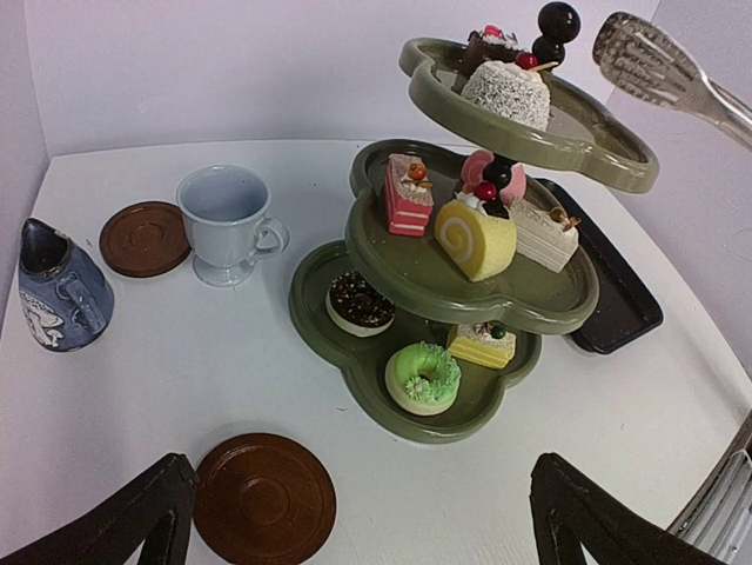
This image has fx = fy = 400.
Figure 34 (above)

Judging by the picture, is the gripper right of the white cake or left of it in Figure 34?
left
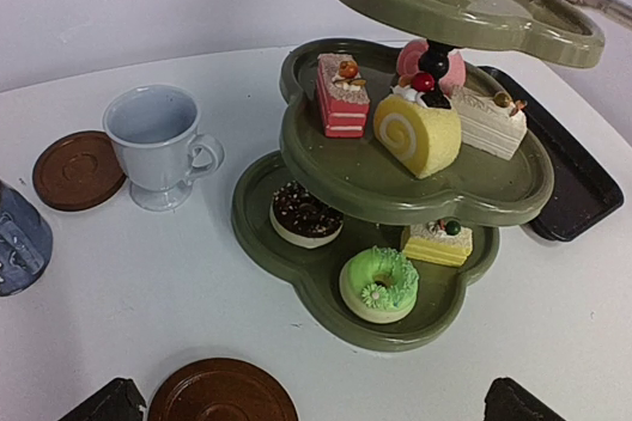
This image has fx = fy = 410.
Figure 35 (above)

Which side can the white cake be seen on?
right
